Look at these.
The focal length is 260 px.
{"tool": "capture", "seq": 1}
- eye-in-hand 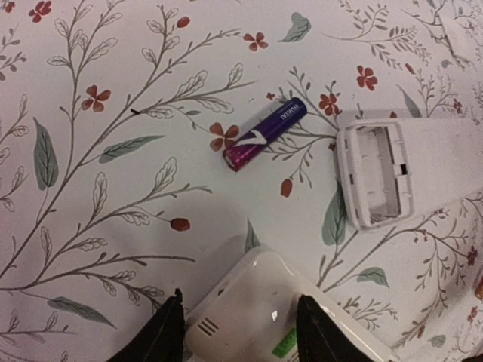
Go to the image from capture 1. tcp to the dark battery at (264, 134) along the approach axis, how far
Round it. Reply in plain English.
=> 4 cm or so.
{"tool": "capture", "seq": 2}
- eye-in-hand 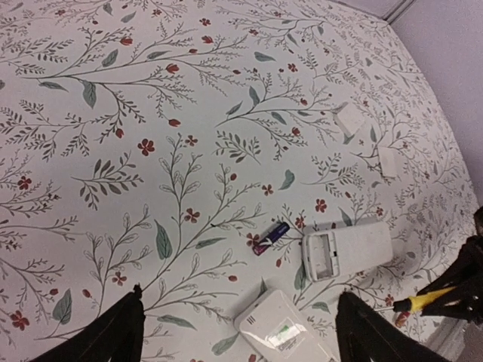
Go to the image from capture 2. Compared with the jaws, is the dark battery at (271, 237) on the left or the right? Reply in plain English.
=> Going by the photo, right.
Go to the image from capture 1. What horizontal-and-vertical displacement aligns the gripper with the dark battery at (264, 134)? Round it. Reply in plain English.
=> About 1 cm right and 6 cm up.
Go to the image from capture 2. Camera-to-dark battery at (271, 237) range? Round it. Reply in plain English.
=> Roughly 24 cm from the viewpoint.
